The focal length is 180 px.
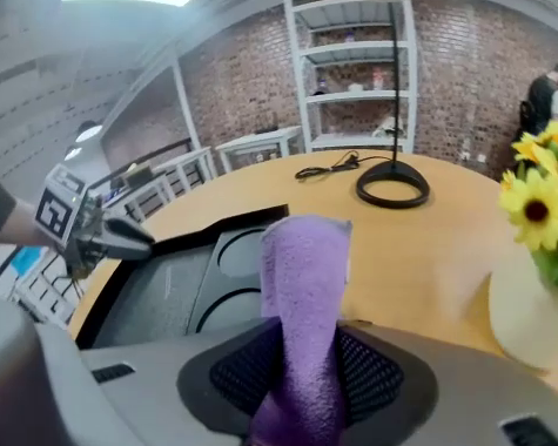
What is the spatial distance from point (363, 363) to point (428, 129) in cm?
240.2

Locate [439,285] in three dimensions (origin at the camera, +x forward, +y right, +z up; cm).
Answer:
(12.7, 15.8, -6.2)

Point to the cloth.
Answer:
(304,288)

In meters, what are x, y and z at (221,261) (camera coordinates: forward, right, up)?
(0.211, -0.070, -0.045)

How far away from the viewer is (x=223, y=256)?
218mm

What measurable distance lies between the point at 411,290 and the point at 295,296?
5.13 inches

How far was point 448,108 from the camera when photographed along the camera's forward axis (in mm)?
1210

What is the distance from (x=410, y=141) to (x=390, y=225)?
1.575 meters

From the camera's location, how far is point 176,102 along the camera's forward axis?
8.837ft

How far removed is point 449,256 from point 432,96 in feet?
7.466

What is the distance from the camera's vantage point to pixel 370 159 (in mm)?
473

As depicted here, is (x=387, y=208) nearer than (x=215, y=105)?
Yes

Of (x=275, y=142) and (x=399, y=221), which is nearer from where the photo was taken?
(x=399, y=221)

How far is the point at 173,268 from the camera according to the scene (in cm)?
25.3

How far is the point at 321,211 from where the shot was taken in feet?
0.966

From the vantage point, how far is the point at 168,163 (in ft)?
7.007

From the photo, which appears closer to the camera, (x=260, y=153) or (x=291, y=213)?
(x=291, y=213)

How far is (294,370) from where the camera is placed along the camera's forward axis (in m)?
0.084
